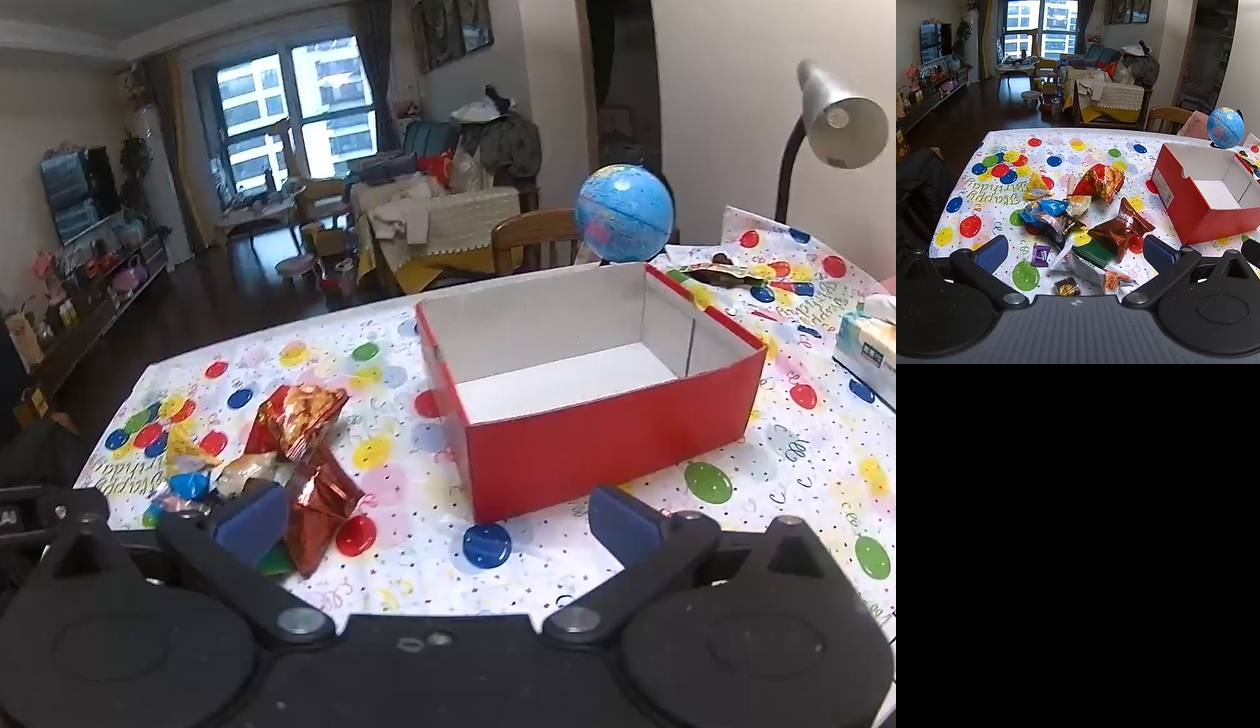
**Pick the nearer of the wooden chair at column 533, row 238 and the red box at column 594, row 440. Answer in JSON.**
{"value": "red box"}

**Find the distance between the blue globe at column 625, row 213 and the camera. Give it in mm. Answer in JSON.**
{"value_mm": 529}

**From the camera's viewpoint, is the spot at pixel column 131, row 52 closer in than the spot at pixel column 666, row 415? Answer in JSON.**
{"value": false}

